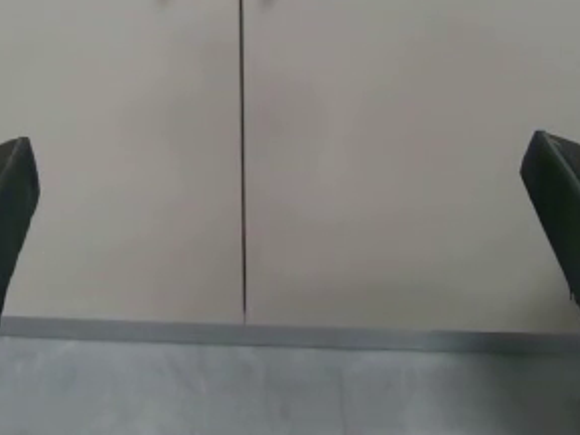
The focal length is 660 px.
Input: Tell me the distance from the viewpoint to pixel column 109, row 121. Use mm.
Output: ~558mm
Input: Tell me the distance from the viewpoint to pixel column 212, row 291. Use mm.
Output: ~717mm
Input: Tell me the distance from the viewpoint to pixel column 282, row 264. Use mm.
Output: ~689mm
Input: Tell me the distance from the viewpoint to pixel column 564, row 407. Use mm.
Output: ~832mm
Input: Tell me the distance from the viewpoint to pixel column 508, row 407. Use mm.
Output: ~830mm
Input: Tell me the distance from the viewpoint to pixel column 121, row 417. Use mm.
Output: ~796mm
